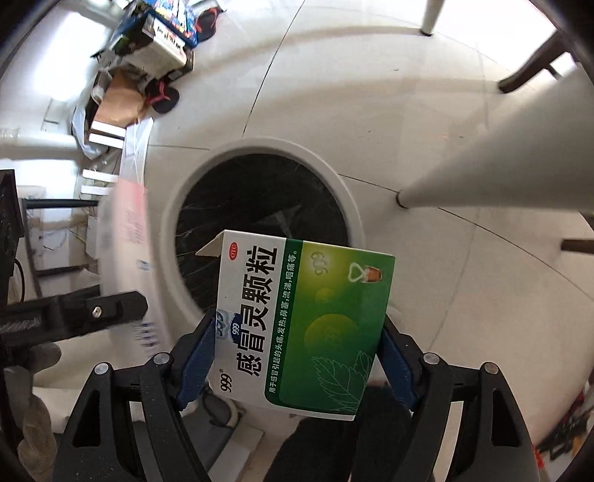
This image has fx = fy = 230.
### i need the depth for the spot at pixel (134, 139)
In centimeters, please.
Maybe 56.3 centimeters.

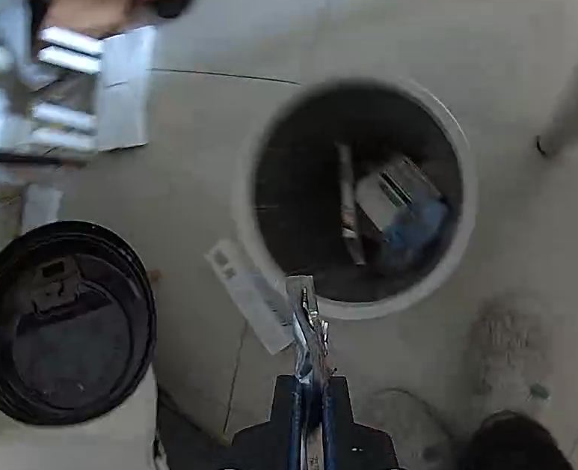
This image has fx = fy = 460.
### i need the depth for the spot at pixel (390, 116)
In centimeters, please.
Maybe 51.7 centimeters.

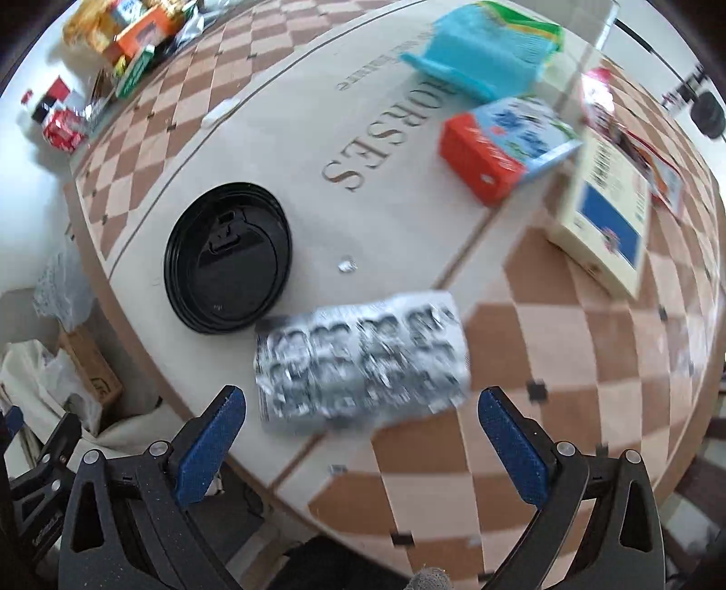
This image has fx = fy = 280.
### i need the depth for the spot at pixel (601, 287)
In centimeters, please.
Maybe 13.2 centimeters.

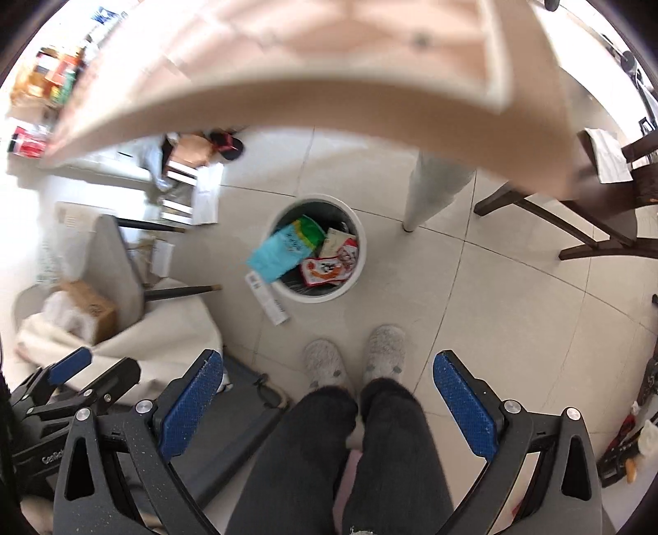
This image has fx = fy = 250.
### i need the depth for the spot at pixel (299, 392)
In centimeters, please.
Maybe 89.0 centimeters.

